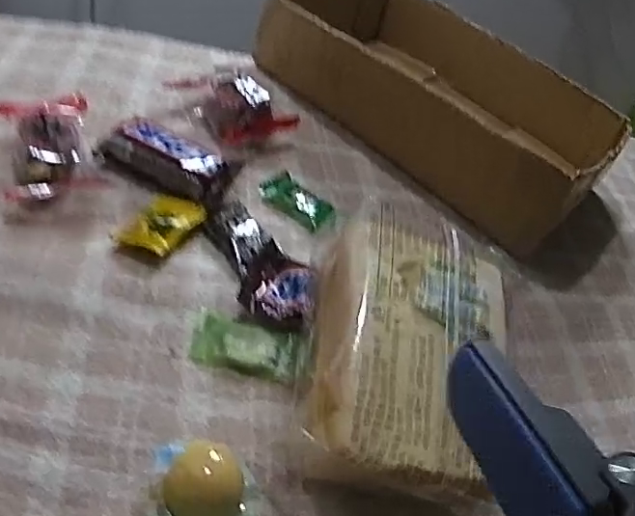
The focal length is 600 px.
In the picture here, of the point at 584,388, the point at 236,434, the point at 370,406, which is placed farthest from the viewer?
the point at 584,388

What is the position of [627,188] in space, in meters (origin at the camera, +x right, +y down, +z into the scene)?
(0.270, -0.050, 0.462)

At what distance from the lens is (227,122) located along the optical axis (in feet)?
1.093

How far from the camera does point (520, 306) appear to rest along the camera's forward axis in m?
0.310

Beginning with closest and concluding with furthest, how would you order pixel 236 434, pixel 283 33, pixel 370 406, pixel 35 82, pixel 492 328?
pixel 370 406, pixel 236 434, pixel 492 328, pixel 35 82, pixel 283 33

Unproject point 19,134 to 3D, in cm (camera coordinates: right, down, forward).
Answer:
(-14.3, -5.8, 25.7)

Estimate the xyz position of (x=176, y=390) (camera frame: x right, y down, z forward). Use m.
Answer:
(-0.051, 0.050, 0.214)

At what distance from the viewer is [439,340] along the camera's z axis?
8.18 inches

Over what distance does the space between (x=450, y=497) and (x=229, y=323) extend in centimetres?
11.2

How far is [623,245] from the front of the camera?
1.287 feet

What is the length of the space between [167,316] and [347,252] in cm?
7.8

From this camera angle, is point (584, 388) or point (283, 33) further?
point (283, 33)

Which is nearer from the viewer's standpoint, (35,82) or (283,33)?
(35,82)

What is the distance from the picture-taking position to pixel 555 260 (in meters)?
0.352

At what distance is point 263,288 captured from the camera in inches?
9.83

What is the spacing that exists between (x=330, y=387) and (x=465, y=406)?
7.7cm

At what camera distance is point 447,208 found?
1.179ft

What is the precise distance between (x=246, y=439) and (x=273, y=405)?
19 mm

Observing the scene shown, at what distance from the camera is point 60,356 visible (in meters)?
0.206

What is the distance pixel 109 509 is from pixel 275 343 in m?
0.096

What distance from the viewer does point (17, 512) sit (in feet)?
0.520

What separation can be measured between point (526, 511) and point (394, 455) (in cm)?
9.6

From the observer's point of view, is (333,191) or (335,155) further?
(335,155)
